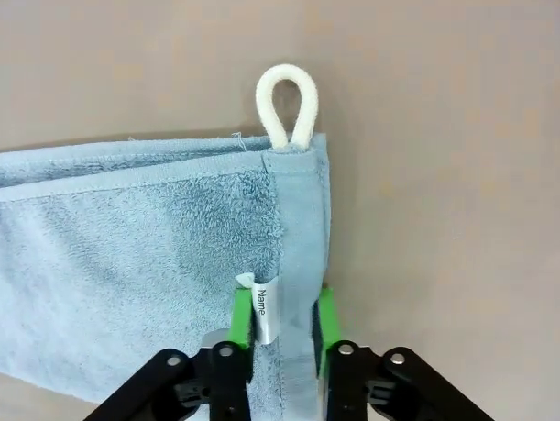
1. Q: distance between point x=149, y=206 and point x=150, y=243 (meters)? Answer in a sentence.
From point x=149, y=206 to point x=150, y=243 it is 0.018 m.
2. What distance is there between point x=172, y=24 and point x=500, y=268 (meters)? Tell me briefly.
Straight-line distance, point x=172, y=24 to point x=500, y=268: 0.195 m.
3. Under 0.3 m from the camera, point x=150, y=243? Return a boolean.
true
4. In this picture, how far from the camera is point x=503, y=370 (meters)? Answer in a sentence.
Along the camera's viewing axis, point x=503, y=370 is 0.183 m out.
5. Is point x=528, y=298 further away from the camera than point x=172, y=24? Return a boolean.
true
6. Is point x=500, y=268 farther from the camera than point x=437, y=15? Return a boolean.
true
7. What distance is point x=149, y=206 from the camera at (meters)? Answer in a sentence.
Measured from the camera, point x=149, y=206 is 0.134 m away.
